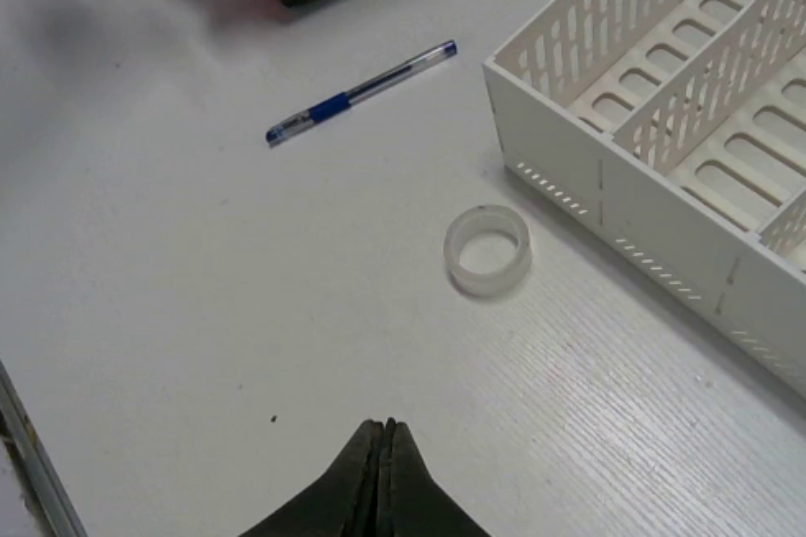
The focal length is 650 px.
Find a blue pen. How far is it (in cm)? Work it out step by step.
Pixel: (307, 119)
Edge pixels: (268, 139), (455, 45)
Size in pixels = √((455 - 268)² + (139 - 45)²) = 209 px
Physical size ≈ 14.9 cm
Depth = focal length × physical size / size in pixels = 650 × 14.9 / 209 = 46.3 cm
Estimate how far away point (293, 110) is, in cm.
47.6
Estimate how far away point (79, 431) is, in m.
0.44
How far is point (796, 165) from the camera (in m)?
0.36
